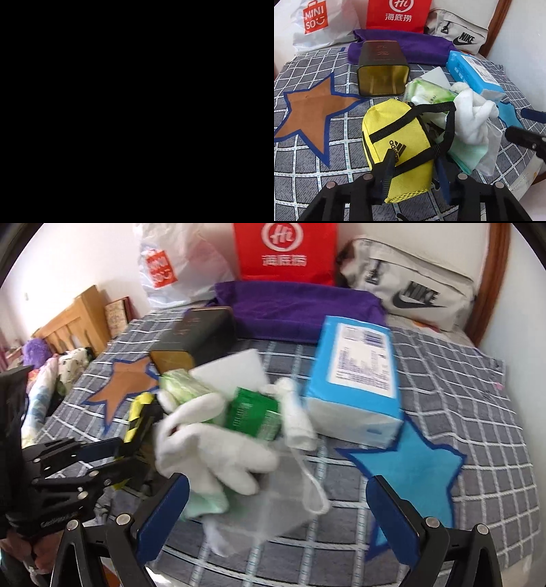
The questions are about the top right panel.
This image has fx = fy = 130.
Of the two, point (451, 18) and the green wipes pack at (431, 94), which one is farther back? point (451, 18)
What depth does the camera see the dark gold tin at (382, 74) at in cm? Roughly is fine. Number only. 18
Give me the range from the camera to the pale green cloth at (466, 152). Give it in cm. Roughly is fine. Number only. 14
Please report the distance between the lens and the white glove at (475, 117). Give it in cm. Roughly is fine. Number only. 13
